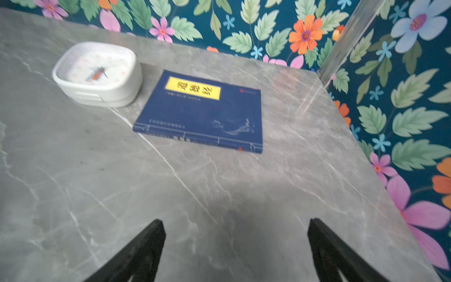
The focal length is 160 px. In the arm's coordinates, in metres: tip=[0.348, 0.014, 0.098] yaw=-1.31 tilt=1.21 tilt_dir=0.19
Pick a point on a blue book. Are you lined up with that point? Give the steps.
Blue book: at (196, 110)
Where the gripper would land if lowered vertically: (218, 251)
Gap right in the image: about -0.046 m
Gap up in the image: about 0.169 m
Image right, in the arm's axes = (cos(yaw), sin(yaw)) = (cos(-1.31), sin(-1.31)) = (0.258, -0.966)
Image up, in the arm's axes = (-sin(yaw), cos(yaw)) = (0.966, 0.258)
Move = gap right * image right + gap up * image up = -0.046 * (0.258, -0.966) + 0.169 * (0.966, 0.258) = (0.151, 0.088) m
Goal = tip + move = (0.348, 0.014) + (0.151, 0.088) = (0.499, 0.102) m
Distance to move = sqrt(0.151^2 + 0.088^2) = 0.175 m
Lined up (within 0.02 m)? 0.175 >= 0.02, so no
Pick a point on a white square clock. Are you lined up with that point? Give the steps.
White square clock: at (96, 72)
Where the gripper would land if lowered vertically: (218, 251)
Gap right in the image: about -0.186 m
Gap up in the image: about 0.184 m
Image right, in the arm's axes = (cos(yaw), sin(yaw)) = (cos(-1.31), sin(-1.31)) = (0.258, -0.966)
Image up, in the arm's axes = (-sin(yaw), cos(yaw)) = (0.966, 0.258)
Move = gap right * image right + gap up * image up = -0.186 * (0.258, -0.966) + 0.184 * (0.966, 0.258) = (0.130, 0.227) m
Goal = tip + move = (0.348, 0.014) + (0.130, 0.227) = (0.478, 0.241) m
Distance to move = sqrt(0.130^2 + 0.227^2) = 0.262 m
Lined up (within 0.02 m)? 0.262 >= 0.02, so no
